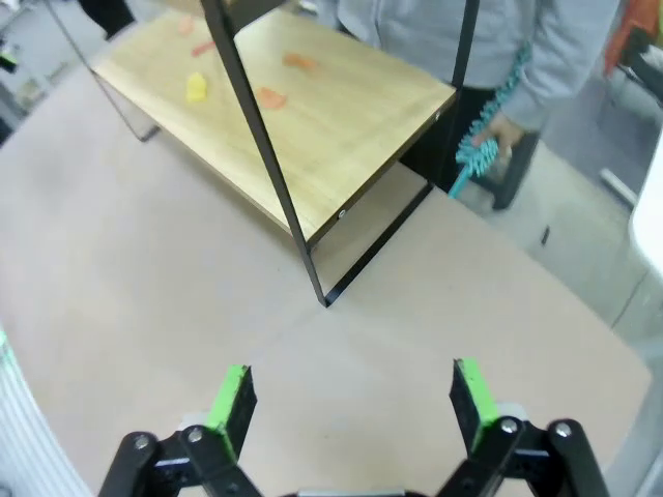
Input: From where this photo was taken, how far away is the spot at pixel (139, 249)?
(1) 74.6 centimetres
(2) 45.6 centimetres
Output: 2
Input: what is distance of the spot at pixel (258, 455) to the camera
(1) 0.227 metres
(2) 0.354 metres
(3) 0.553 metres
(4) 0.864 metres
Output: 2
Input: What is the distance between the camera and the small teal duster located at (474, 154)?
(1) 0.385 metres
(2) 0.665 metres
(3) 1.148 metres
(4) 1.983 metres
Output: 2
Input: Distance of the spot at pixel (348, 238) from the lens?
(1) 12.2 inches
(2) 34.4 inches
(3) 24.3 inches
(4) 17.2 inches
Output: 4
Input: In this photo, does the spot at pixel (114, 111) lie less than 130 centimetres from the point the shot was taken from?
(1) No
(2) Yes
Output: 2
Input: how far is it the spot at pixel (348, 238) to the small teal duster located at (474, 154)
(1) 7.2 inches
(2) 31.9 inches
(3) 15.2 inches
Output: 3
